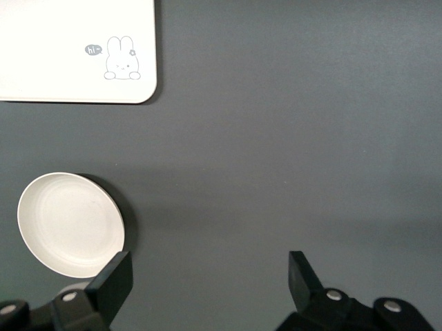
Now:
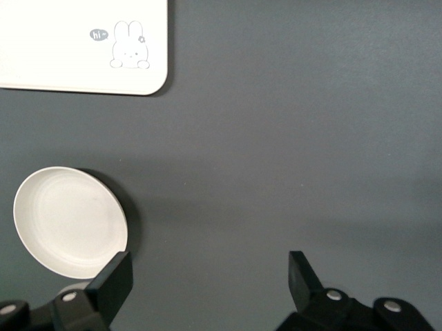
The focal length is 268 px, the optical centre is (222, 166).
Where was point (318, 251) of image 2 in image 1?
[303, 245]
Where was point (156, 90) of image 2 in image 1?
[147, 99]
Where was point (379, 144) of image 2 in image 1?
[355, 143]
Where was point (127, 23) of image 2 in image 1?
[119, 39]
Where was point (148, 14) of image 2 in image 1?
[137, 30]
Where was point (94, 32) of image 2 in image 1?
[89, 47]
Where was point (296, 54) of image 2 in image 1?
[275, 62]
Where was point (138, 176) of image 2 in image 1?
[133, 179]
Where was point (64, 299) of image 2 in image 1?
on the gripper
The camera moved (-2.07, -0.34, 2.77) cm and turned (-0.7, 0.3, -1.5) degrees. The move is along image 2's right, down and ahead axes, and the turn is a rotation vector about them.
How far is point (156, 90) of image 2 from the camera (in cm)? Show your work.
In image 1: (147, 99)
Lens distortion: small
With the camera's turn undone = (147, 99) rotated by (0.7, -0.3, 1.5) degrees = (147, 93)
Shift in x = 147 - 156 = -9 px, too small to triangulate
Depth ~ 38.5 cm
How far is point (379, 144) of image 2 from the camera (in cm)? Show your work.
In image 1: (355, 143)
Lens distortion: small
With the camera's turn undone = (355, 143) rotated by (0.7, -0.3, 1.5) degrees = (354, 143)
Shift in x = 354 - 379 = -25 px
Pixels from centre = 354 - 222 = 132 px
Depth = (focal length * move right - pixels from centre * move ahead) / shift = (268 * (-2.07) - 132 * 2.77) / (-25) = (-554.76 - 365.64) / (-25) = -920.4 / (-25) = 36.8 cm
